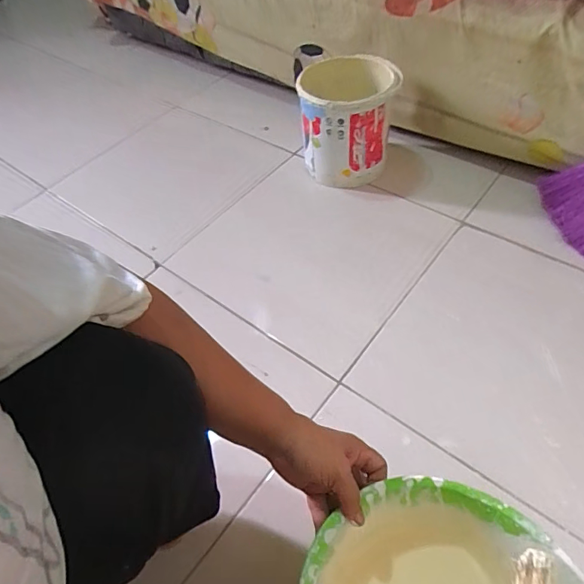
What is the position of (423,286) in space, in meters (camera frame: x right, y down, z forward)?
(0.225, -0.009, 0.746)

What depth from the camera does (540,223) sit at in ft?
2.642

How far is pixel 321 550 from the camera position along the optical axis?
40.8 cm

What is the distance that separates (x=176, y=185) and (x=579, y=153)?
98.4cm

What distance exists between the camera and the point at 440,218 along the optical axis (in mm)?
852

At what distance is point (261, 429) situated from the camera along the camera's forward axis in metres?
0.412

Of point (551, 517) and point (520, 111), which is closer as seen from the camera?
point (551, 517)

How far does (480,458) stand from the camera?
1.848 feet

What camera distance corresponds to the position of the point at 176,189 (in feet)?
4.147

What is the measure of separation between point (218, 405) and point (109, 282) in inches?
6.49

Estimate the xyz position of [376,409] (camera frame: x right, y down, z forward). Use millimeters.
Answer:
(120, 166, 617)

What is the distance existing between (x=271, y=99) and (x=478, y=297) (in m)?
0.873

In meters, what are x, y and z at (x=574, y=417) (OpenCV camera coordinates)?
(0.375, 0.167, 0.579)

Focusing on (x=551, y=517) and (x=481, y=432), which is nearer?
(x=551, y=517)

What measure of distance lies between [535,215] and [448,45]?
38.8cm

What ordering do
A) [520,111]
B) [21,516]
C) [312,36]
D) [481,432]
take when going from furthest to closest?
[312,36]
[520,111]
[481,432]
[21,516]

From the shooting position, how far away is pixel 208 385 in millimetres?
403

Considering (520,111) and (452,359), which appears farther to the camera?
(520,111)

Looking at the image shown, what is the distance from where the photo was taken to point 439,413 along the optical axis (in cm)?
60.5

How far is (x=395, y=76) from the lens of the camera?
2.775 ft

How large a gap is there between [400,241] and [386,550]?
510 millimetres

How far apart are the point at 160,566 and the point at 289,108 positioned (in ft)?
3.480

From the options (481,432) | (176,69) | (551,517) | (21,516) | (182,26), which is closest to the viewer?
(21,516)
